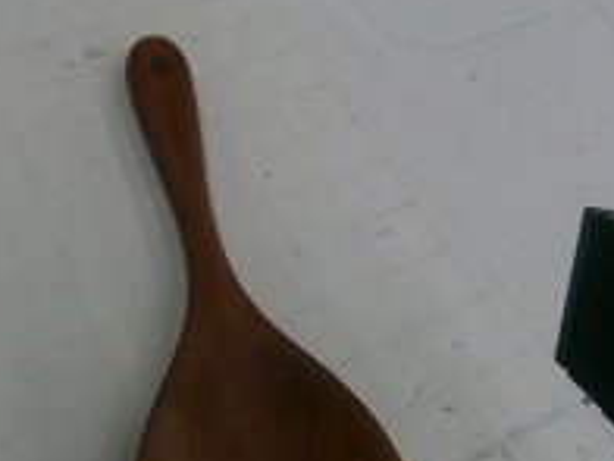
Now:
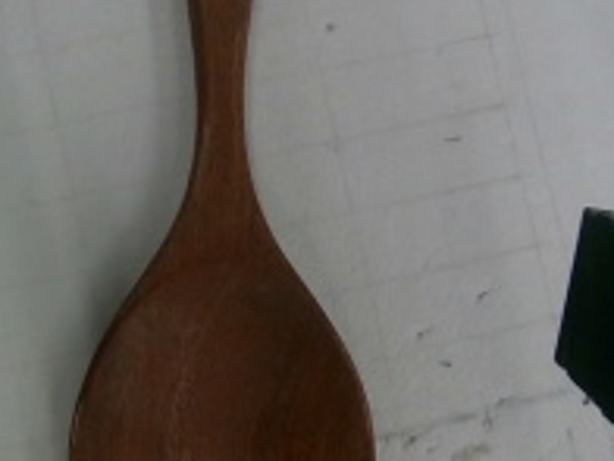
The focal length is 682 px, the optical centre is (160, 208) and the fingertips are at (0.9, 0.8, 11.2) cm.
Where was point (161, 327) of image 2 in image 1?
[193, 409]
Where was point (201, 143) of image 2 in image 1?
[190, 262]
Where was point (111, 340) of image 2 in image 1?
[149, 435]
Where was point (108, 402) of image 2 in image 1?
out of view
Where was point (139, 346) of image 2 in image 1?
[178, 431]
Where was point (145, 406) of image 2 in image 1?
out of view
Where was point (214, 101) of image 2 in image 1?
[193, 226]
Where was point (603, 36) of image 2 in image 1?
[465, 144]
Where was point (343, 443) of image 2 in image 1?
out of view
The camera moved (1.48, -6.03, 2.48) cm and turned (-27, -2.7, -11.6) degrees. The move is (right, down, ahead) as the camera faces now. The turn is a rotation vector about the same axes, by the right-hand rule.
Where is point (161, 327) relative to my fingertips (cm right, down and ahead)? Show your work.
In image 1: (193, 409)
Lens distortion: small
With the camera's turn undone = (193, 409) rotated by (27, 2.7, 11.6) degrees = (217, 89)
Disparity in y = 89 − 327 = -238 px
Pixels from centre = 89 − 208 = -119 px
Depth = (focal length × move down − pixels from centre × move ahead) / disparity = (682 × (-6.03) − (-119) × 2.48) / (-238) = (-4112.46 − (-295.12)) / (-238) = -3817.34 / (-238) = 16.0 cm
Right of the camera = (x − centre x) × depth / focal length = (161 − 160) × 16.0 / 682 = 0.0 cm
Down from the camera = (y − centre y) × depth / focal length = (327 − 208) × 16.0 / 682 = 2.8 cm
Offset = (right, down, depth) − fingertips = (0.0, 2.8, 16.0) − (0.9, 0.8, 11.2) = (-0.9, 2.0, 4.8) cm
Between the fingers? no
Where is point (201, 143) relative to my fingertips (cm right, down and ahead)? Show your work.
In image 1: (190, 262)
Lens distortion: small
With the camera's turn undone = (190, 262) rotated by (27, 2.7, 11.6) degrees = (249, -63)
Disparity in y = -63 − 143 = -206 px
Pixels from centre = -63 − 208 = -271 px
Depth = (focal length × move down − pixels from centre × move ahead) / disparity = (682 × (-6.03) − (-271) × 2.48) / (-206) = (-4112.46 − (-672.08)) / (-206) = -3440.38 / (-206) = 16.7 cm
Right of the camera = (x − centre x) × depth / focal length = (201 − 160) × 16.7 / 682 = 1.0 cm
Down from the camera = (y − centre y) × depth / focal length = (143 − 208) × 16.7 / 682 = -1.6 cm
Offset = (right, down, depth) − fingertips = (1.0, -1.6, 16.7) − (0.9, 0.8, 11.2) = (0.1, -2.4, 5.5) cm
Between the fingers? no
